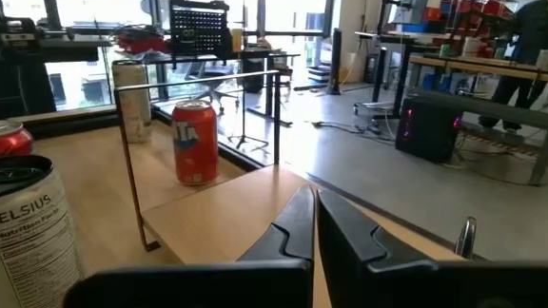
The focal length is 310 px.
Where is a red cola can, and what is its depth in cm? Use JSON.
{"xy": [194, 116], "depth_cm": 43.4}
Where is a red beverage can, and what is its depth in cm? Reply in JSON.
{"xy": [6, 137], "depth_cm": 31.3}
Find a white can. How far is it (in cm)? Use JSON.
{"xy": [31, 265], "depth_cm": 17.1}
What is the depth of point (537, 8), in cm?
252.7
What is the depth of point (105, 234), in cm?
36.5
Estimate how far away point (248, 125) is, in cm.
348.2
